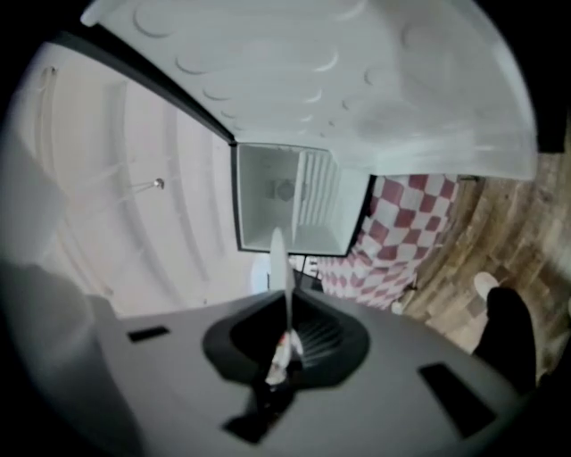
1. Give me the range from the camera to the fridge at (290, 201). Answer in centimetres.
approx. 63.2cm
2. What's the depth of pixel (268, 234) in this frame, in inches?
approx. 23.0in
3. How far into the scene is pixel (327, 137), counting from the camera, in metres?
approx. 0.255m
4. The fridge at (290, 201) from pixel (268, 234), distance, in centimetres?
approx. 18.7cm
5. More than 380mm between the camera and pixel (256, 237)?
yes
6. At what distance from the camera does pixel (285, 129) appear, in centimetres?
approx. 24.3cm
